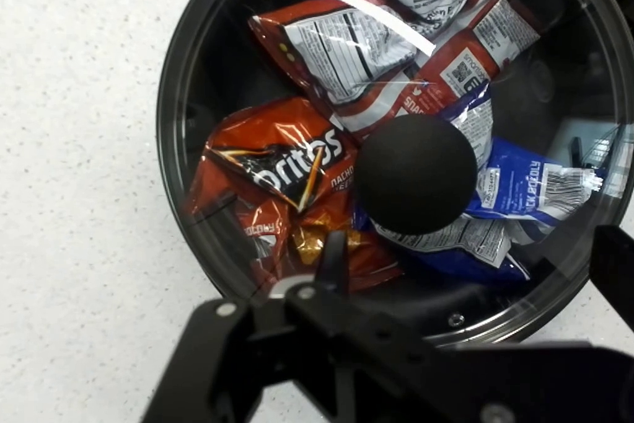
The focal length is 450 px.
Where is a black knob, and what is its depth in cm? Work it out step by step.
Pixel: (415, 177)
Opposite edges: (354, 174), (476, 174)
Span in the image = 476 − 354 = 122 px
True span ≈ 5.7 cm
Depth = focal length × true span ÷ span in the image = 450 × 5.7 ÷ 122 = 21.0 cm
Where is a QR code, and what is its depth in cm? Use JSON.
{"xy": [462, 71], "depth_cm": 28.2}
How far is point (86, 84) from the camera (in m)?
0.31
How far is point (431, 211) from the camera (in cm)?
21.1
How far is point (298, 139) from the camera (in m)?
0.27
